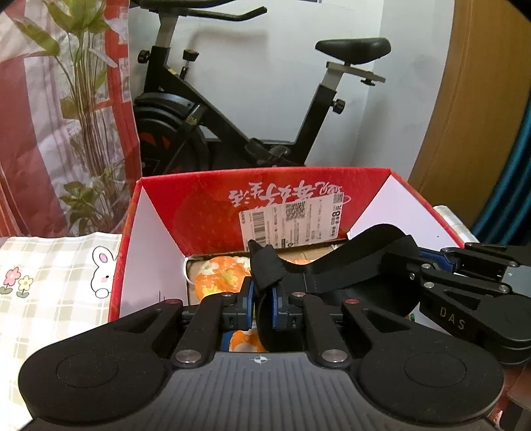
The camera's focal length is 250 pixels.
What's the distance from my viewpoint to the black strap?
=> 19.2 centimetres
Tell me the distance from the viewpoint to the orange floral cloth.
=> 24.5 centimetres
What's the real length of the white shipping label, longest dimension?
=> 13.2 centimetres
